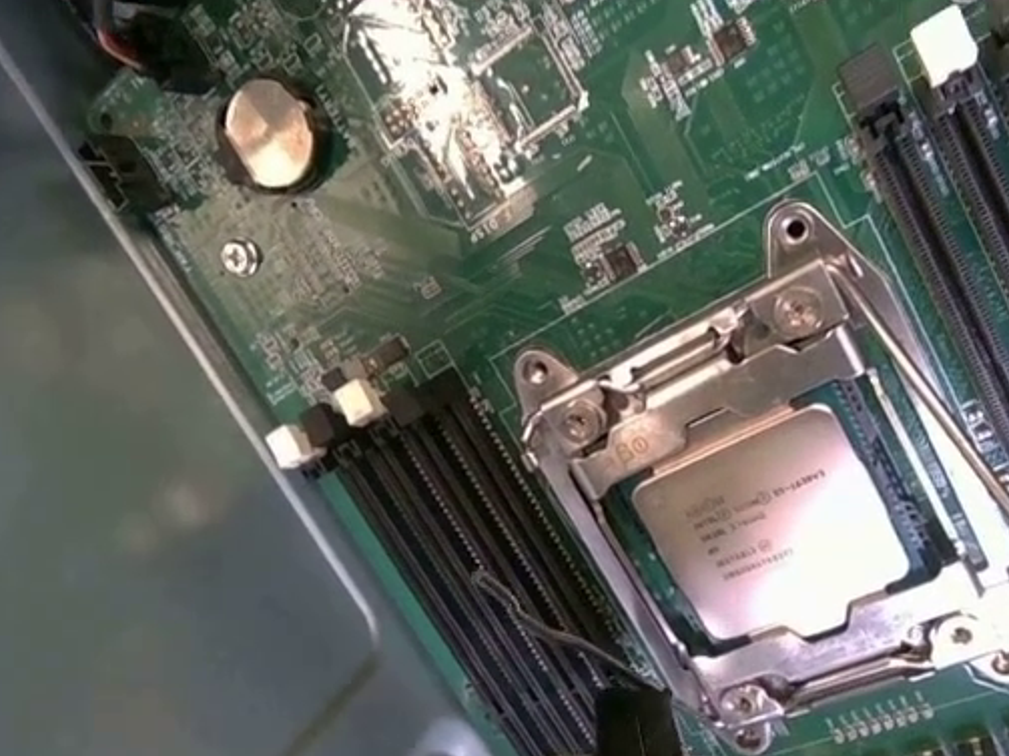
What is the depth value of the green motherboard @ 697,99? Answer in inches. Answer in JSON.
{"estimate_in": 5}
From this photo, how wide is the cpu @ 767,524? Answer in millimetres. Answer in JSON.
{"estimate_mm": 43}
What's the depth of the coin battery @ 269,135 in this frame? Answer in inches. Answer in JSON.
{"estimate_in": 6}
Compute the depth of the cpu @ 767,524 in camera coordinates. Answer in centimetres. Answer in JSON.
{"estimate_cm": 15}
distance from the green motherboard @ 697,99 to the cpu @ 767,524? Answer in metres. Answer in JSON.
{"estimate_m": 0.08}
